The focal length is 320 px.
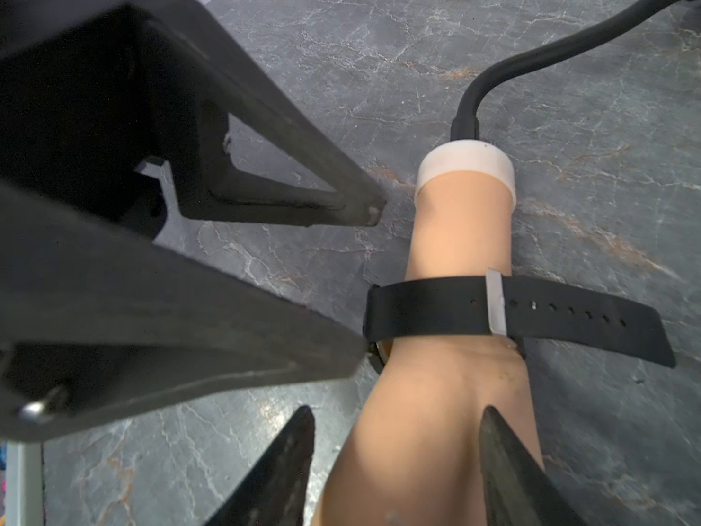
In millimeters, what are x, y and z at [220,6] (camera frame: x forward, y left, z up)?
(442, 172, 324)

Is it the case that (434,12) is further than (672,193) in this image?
Yes

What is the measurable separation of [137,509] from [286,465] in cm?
14.1

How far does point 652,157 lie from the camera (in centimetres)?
14.5

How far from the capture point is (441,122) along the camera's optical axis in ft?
0.686

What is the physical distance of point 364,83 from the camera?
10.16 inches

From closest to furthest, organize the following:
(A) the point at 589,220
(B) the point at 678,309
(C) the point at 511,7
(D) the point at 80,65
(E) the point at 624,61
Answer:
(D) the point at 80,65
(B) the point at 678,309
(A) the point at 589,220
(E) the point at 624,61
(C) the point at 511,7

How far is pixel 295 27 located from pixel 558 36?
264 mm

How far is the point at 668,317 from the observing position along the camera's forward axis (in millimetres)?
117

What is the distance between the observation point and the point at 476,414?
0.090 metres

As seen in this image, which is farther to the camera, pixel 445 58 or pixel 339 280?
pixel 445 58

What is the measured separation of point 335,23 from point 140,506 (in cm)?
37.5

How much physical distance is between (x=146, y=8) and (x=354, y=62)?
0.237 meters

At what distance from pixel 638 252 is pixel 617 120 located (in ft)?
0.270

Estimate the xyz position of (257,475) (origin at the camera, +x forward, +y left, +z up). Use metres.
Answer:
(0.073, 0.019, -0.042)

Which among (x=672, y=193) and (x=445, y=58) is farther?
(x=445, y=58)

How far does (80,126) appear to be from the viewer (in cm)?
7.5

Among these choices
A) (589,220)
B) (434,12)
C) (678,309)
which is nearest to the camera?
(678,309)

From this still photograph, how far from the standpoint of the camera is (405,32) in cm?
27.1

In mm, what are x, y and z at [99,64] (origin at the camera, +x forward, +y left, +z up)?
(73, 52, 39)

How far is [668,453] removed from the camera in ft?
0.334

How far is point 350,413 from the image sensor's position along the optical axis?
15.1 centimetres

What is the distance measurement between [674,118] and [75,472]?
1.210 feet
